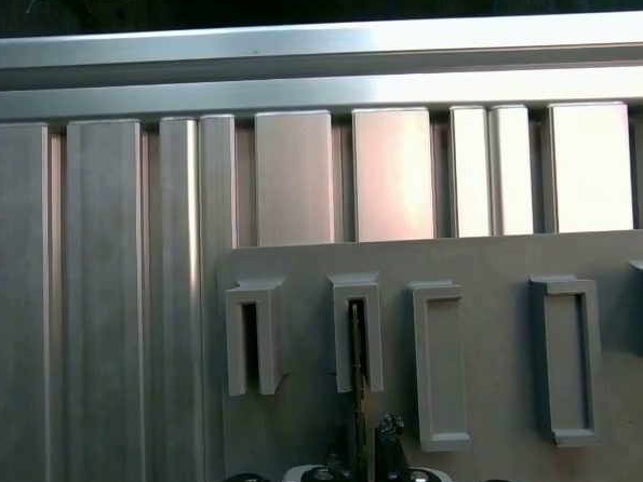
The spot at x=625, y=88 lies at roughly seventeen centimetres from the camera.
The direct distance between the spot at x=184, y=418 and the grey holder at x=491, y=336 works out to thirteen centimetres.
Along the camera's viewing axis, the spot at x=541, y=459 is sixteen centimetres out.
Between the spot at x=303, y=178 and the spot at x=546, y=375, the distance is twelve centimetres.
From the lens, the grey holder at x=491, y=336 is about sixteen centimetres away.
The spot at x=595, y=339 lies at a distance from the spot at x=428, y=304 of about six centimetres.
